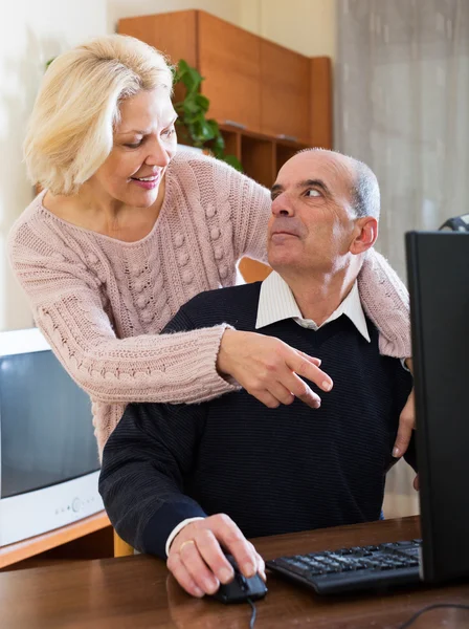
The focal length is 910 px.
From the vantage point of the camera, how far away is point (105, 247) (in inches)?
72.1

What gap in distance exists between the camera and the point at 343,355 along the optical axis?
166cm

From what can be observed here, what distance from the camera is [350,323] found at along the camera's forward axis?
1.70 metres

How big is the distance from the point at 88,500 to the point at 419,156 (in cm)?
292

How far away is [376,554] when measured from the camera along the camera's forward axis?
116 cm

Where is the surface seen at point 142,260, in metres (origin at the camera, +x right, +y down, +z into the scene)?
(-0.19, -0.11, 1.86)

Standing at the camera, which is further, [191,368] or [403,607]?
[191,368]

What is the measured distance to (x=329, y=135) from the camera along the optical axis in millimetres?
5184

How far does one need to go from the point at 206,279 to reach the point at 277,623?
3.35ft

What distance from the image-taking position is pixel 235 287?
1729 mm

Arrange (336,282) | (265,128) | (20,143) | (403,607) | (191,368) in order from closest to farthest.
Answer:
(403,607)
(191,368)
(336,282)
(20,143)
(265,128)

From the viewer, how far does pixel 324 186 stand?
1703 mm

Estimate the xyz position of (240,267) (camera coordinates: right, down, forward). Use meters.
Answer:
(0.03, -0.22, 4.20)

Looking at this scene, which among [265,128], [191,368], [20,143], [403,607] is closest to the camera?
[403,607]

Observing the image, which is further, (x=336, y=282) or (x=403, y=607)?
(x=336, y=282)

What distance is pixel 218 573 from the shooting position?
1042 mm

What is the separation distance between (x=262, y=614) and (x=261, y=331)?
0.73m

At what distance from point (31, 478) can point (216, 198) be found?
4.05 feet

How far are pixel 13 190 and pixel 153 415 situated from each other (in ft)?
7.13

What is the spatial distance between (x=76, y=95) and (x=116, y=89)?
8 centimetres

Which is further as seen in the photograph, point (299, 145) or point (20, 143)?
point (299, 145)

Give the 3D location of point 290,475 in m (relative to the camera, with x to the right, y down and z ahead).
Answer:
(0.10, 0.27, 1.54)

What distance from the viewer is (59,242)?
1.78 meters
